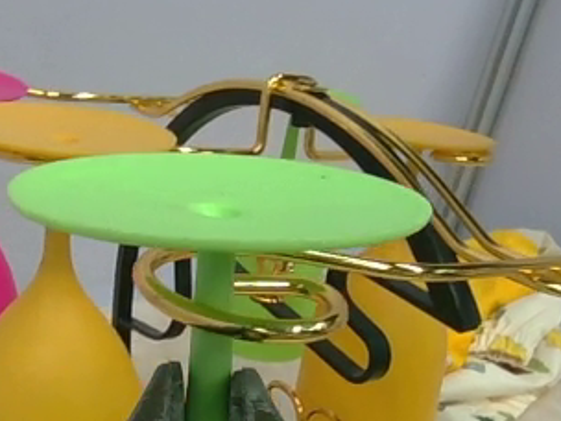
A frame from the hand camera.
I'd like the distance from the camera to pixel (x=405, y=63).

I'd estimate 84 centimeters.

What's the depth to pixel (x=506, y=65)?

The depth is 92 centimeters.

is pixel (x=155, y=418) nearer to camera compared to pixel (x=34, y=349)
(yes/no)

yes

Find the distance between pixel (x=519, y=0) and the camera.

About 90 centimeters from the camera.

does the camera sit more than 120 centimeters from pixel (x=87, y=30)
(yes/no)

no

